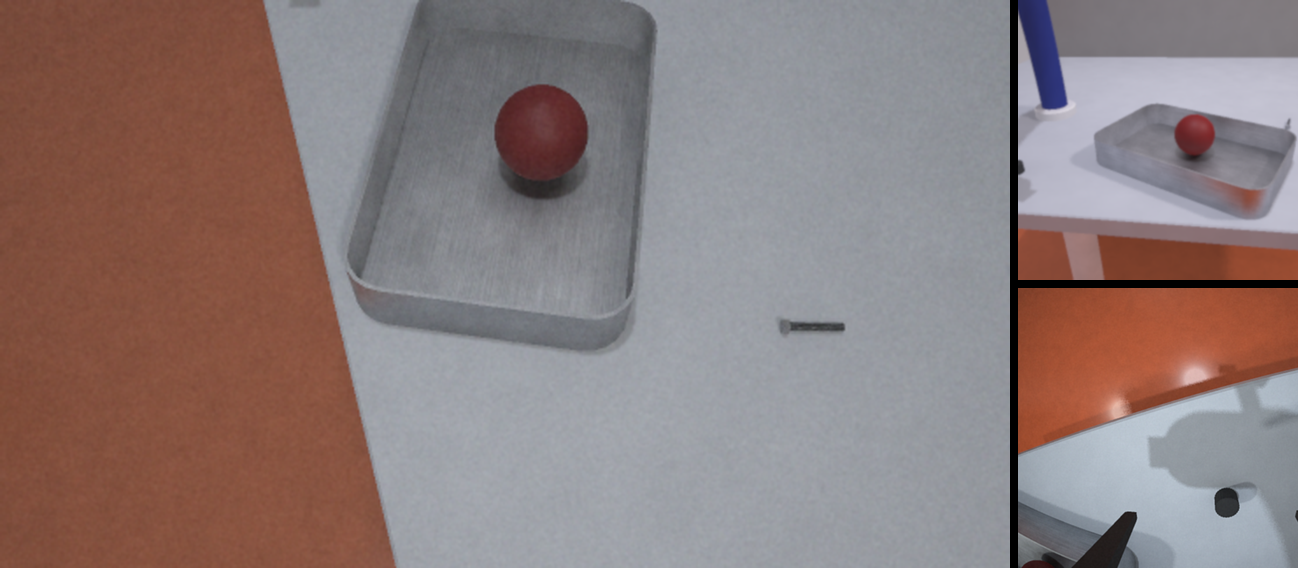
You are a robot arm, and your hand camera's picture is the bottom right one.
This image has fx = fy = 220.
ok so the cap at pixel (1226, 502) and the spot at pixel (1018, 505), which one is further away from the camera in this shot spot at pixel (1018, 505)
Compute the depth of the tray at pixel (1028, 525) in camera coordinates. (Unit: mm) Just the number. 205
Give the depth of the spot at pixel (1140, 438) relative to the camera. (Unit: mm) Just the number. 179
distance camera the spot at pixel (1092, 449)
(Unit: mm) Just the number. 192
Find the distance between the spot at pixel (1202, 470) and the camera. (Unit: mm) Just the number. 174
What distance separates the cap at pixel (1226, 502) from the tray at pixel (1028, 525), in mm? Just the number. 217
From where the camera is, is the spot at pixel (1184, 538) the more distant one compared to the spot at pixel (1172, 385)? no
From the camera, how far is the spot at pixel (1072, 306), in mm? Just the number. 1112
